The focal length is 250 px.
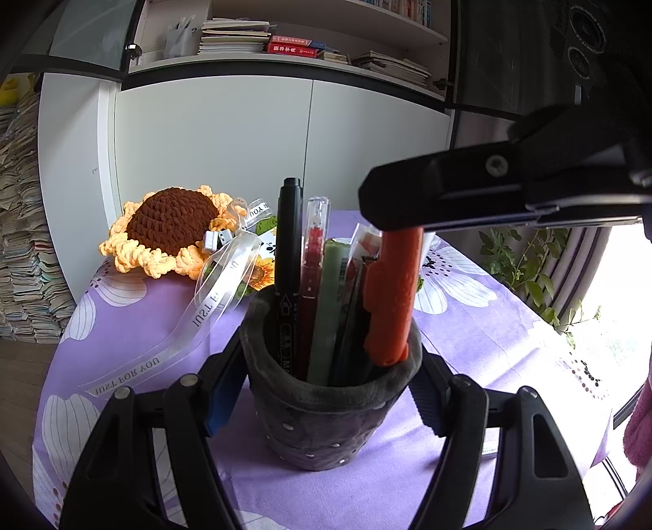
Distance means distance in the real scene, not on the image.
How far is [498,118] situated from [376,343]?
3.019 ft

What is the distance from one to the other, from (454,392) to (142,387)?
20.1 cm

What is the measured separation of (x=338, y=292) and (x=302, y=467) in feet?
0.362

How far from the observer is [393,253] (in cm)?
6.7

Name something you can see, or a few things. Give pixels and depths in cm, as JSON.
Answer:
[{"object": "black marker", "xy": [288, 261], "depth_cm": 9.8}, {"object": "pale green pen", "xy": [330, 306], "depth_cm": 9.1}, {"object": "red pen", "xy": [313, 261], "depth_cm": 10.1}, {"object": "dark grey plush pen holder", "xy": [326, 424], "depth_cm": 7.2}]

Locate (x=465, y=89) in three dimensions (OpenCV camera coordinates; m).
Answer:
(0.487, -0.621, 0.610)

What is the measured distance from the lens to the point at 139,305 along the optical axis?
0.208 m

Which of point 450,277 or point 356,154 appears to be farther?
point 356,154

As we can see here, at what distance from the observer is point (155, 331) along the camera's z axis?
18.5 centimetres

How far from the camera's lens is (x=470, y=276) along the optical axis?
33.6 centimetres

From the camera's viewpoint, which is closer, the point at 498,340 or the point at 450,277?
the point at 498,340

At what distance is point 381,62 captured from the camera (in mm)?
634

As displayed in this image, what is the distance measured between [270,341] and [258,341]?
1.4cm

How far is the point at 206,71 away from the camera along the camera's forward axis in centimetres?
41.3

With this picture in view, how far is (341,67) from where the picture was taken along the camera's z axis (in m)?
0.525

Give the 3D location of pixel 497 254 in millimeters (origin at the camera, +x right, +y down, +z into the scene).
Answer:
(429, -30, 525)

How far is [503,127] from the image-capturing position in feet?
1.898

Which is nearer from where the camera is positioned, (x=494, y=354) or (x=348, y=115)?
(x=494, y=354)
